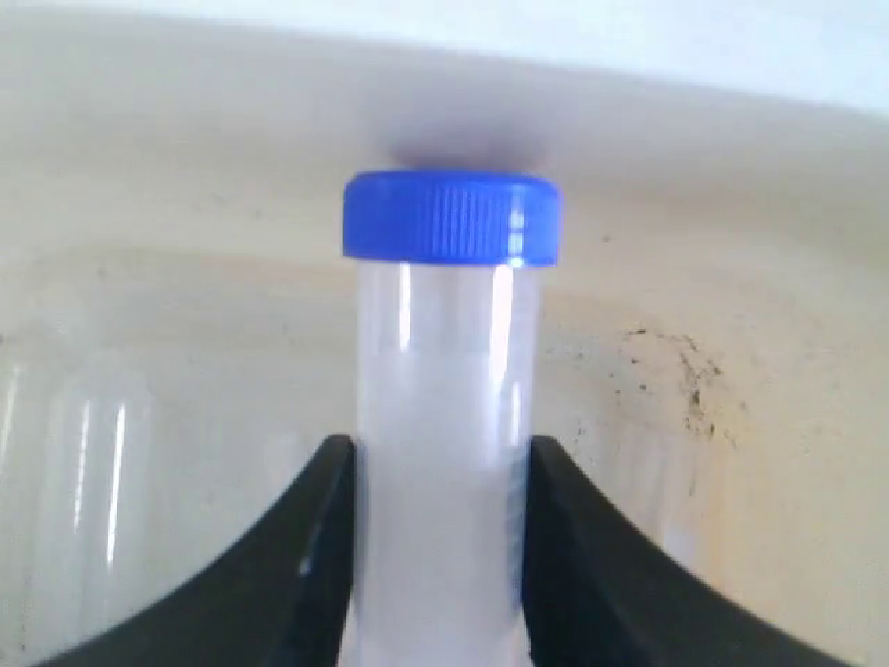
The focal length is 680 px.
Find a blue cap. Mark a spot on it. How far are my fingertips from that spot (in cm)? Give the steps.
Where the fingertips would meet: pixel (439, 482), depth ≈ 12.0 cm
Blue cap: pixel (452, 217), depth ≈ 8.9 cm
Ahead = object depth - fingertip depth = 8.9 - 12.0 = -3.1 cm
Right of the fingertips ≈ 0.2 cm
Down from the fingertips ≈ -4.3 cm
Total distance = sqrt(ahead^2 + right^2 + down^2) = sqrt((-3.1)^2 + 0.2^2 + (-4.3)^2) = 5.3 cm
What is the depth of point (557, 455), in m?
0.10
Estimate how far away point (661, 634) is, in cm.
6.5
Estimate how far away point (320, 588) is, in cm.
7.3
